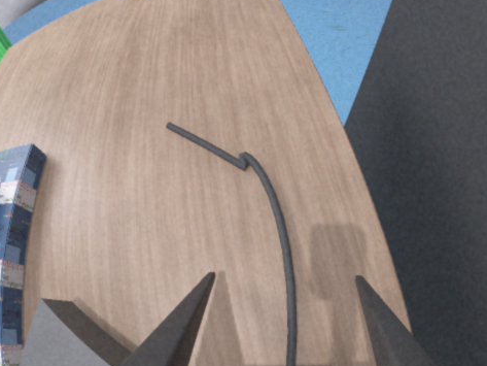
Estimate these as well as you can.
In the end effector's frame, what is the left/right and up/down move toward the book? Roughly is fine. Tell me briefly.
0.21m left and 0.00m down, roughly.

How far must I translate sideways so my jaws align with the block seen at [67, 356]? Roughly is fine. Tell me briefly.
About 0.12m left, I think.

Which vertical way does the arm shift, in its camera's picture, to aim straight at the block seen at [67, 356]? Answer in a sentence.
It has to go down to point at the block seen at [67, 356].

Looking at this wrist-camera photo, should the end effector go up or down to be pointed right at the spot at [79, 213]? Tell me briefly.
Nudge it up.

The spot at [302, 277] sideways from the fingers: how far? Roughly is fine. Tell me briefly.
0.01m right, more or less.

